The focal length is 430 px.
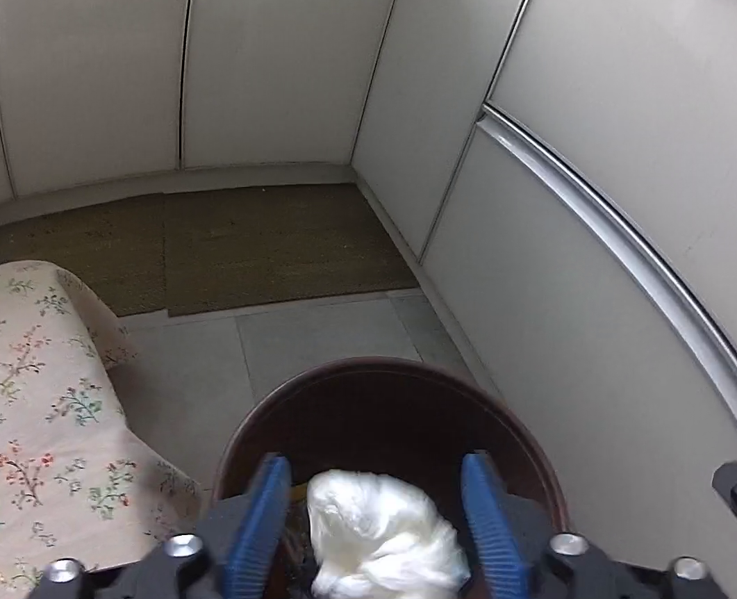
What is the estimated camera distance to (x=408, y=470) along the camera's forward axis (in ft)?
1.310

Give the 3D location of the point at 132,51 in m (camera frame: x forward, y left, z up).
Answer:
(0.617, 0.435, 0.481)

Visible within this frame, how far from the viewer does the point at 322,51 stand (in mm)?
768

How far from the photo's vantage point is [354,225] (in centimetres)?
96.2

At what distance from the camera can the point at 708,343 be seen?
0.294 m

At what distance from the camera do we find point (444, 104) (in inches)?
25.18

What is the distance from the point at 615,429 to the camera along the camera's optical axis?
0.395 meters

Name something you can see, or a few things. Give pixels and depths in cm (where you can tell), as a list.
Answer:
- crumpled white paper ball [385,565]
- brown mat [218,245]: 81.7 cm
- round brown trash bin [385,377]: 33.3 cm

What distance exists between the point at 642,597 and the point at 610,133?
446 mm

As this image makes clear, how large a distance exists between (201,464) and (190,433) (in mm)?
50

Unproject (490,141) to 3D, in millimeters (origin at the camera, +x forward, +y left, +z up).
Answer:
(552, -165, 223)

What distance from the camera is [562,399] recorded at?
46.9 cm

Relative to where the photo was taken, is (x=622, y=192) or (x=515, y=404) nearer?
(x=622, y=192)

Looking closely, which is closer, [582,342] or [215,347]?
[582,342]

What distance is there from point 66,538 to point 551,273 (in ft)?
1.767

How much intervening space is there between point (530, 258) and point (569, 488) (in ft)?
0.966

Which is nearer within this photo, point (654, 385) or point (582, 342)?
point (654, 385)

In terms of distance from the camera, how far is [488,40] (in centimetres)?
51.9
